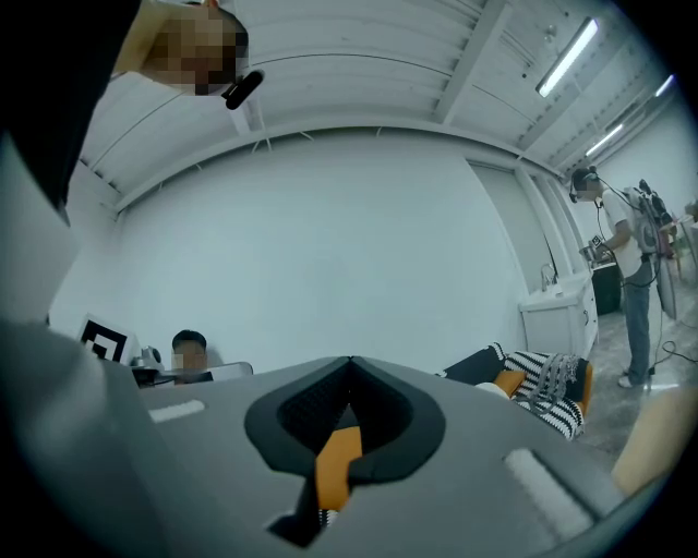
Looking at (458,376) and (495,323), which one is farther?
(495,323)

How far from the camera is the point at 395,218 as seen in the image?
1.120 metres

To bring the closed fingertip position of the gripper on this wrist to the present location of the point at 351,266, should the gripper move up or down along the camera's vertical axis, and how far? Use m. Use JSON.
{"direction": "up", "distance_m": 0.113}

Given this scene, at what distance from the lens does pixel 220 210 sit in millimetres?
1015

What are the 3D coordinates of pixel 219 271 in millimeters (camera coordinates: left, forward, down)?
(881, 914, -29)

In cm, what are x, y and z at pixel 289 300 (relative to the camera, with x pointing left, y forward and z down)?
(37.8, 92.2, 13.8)

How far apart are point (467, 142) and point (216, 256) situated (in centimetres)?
294.3

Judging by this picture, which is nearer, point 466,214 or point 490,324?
point 490,324

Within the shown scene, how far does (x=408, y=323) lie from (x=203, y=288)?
1.337 meters

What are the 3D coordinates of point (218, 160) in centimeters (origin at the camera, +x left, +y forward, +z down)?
(130.4, 113.5, -110.8)

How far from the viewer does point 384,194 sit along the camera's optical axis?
3.817ft

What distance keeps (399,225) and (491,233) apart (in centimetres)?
88.8

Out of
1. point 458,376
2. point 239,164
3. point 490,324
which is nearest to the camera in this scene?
point 458,376

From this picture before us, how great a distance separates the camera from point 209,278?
0.896 meters

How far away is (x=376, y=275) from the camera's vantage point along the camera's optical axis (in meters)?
1.008

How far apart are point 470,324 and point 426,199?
0.983 meters

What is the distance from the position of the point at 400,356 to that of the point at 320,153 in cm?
165.7

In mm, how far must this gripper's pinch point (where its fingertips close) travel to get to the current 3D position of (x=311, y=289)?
880

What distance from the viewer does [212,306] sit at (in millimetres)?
857

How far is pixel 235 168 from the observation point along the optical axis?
3.679 feet

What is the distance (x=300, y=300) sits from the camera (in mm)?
929

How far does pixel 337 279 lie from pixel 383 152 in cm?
123.7

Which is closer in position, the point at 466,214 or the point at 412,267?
the point at 412,267

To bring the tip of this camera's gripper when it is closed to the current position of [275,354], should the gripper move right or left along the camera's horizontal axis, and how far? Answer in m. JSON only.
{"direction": "left", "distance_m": 0.442}

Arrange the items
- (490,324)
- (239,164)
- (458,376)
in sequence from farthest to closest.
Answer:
(239,164) → (490,324) → (458,376)

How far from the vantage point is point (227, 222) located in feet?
3.272

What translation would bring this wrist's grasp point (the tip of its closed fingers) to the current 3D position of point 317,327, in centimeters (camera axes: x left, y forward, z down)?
(20.1, 79.6, 23.4)
